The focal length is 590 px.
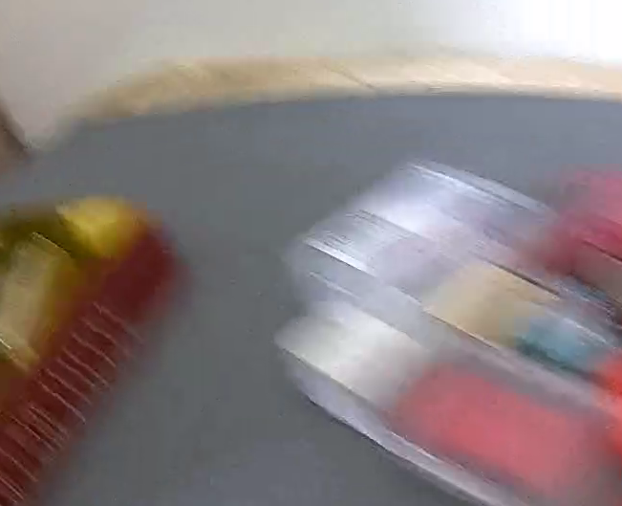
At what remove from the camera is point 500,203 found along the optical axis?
25.6 centimetres

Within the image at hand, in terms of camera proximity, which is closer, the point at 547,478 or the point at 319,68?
the point at 547,478

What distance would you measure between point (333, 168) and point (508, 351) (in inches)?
8.78

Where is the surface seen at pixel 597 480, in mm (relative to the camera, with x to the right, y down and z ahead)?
(93, 71, 164)

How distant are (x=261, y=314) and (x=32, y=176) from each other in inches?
17.28

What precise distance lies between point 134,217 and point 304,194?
117mm

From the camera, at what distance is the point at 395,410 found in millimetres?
200

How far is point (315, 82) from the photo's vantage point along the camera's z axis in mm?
539

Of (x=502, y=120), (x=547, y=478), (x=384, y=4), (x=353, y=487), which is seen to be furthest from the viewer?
(x=384, y=4)

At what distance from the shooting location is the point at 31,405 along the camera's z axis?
0.248 meters

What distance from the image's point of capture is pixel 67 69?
737 millimetres

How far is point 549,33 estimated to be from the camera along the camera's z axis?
439mm

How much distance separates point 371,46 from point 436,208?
0.320m

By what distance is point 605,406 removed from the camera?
176 millimetres

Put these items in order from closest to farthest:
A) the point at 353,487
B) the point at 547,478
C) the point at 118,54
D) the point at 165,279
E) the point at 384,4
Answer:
1. the point at 547,478
2. the point at 353,487
3. the point at 165,279
4. the point at 384,4
5. the point at 118,54

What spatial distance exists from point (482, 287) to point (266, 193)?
0.201 metres

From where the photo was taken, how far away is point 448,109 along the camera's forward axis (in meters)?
0.428

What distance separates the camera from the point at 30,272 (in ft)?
1.171

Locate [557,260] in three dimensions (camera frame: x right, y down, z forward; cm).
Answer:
(10.4, 0.0, 23.7)

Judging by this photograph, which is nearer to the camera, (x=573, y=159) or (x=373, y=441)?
(x=373, y=441)

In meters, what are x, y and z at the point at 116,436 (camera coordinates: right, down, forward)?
(-0.096, 0.084, 0.262)

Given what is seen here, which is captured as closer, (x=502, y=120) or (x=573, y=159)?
(x=573, y=159)

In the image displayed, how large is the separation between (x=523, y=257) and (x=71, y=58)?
68.6 cm
